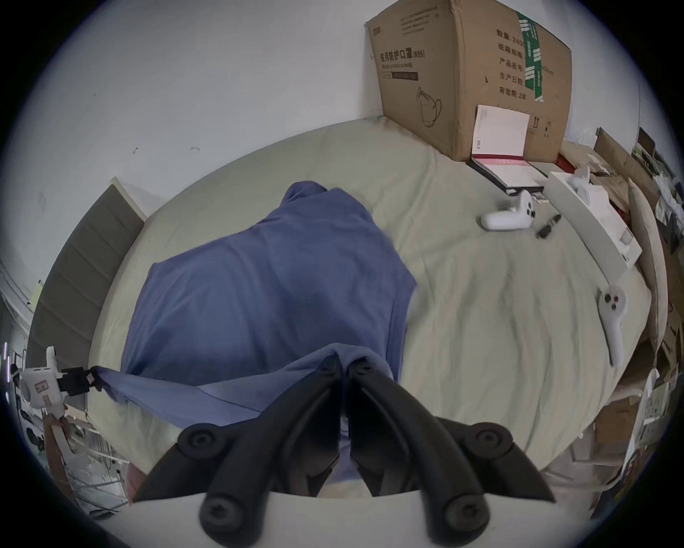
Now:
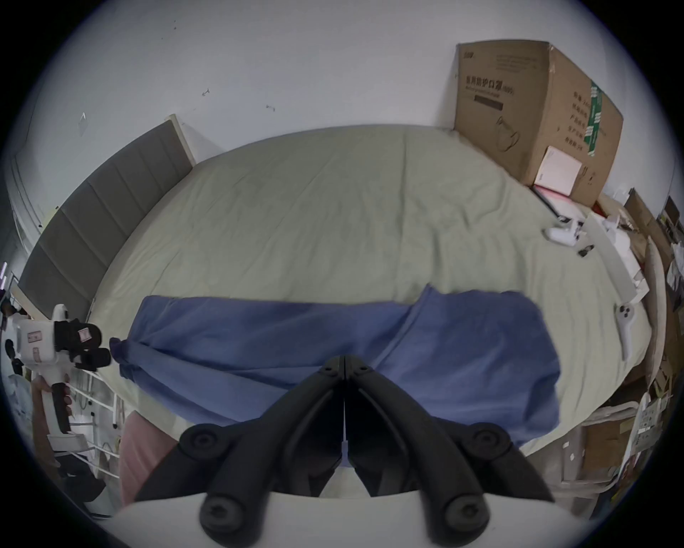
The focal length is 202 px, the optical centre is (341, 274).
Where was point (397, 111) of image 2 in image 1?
[317, 114]
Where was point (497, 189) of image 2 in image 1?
[415, 179]
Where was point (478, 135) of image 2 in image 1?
[405, 114]
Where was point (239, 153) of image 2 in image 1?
[177, 201]
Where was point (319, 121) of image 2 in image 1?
[243, 148]
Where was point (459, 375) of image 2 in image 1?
hidden
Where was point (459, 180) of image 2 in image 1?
[365, 183]
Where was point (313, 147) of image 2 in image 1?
[231, 183]
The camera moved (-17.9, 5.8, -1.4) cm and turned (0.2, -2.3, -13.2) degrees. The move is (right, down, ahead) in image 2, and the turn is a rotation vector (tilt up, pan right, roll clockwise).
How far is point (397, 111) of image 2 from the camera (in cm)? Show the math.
Match in image 1: (317, 114)
Lens distortion: too large to triangulate
Estimated depth ≈ 74.0 cm
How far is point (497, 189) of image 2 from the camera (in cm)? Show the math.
Match in image 1: (415, 179)
Lens distortion: too large to triangulate
Estimated depth ≈ 38.2 cm
